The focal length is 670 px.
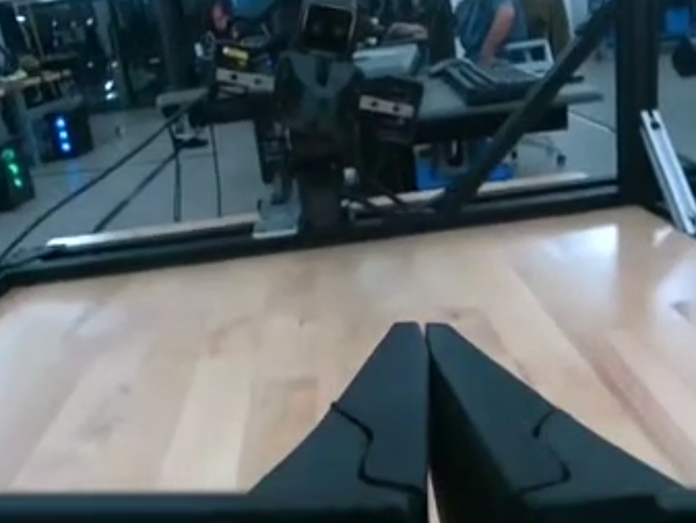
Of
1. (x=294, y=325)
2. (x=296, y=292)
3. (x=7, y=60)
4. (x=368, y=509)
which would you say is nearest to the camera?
(x=368, y=509)

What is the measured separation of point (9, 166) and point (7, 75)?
2.442 ft

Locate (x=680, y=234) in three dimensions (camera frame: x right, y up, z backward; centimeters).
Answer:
(33.5, 2.7, -66.3)

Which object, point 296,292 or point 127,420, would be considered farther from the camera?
point 296,292

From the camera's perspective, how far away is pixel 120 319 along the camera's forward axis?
2.095ft

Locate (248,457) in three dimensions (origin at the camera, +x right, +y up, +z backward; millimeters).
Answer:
(-61, -120, -414)

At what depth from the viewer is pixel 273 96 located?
56.5 cm

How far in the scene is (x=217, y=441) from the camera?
435mm

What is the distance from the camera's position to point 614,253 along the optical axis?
637 millimetres

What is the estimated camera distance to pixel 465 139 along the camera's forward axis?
1212 millimetres

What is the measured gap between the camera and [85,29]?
188.14 inches

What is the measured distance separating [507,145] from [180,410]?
47.3cm

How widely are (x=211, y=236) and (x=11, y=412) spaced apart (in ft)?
1.140

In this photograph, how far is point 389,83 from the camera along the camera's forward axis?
0.586 m

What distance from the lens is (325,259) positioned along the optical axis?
0.728 metres

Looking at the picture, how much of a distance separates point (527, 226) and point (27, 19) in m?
4.980

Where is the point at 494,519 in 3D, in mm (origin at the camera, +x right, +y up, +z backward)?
(15, -26, -68)

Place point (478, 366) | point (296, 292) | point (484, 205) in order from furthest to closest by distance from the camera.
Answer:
point (484, 205), point (296, 292), point (478, 366)

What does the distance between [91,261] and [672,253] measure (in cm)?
61.9

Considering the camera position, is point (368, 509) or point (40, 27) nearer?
point (368, 509)

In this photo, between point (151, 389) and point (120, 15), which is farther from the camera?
point (120, 15)

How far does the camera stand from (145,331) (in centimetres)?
60.6
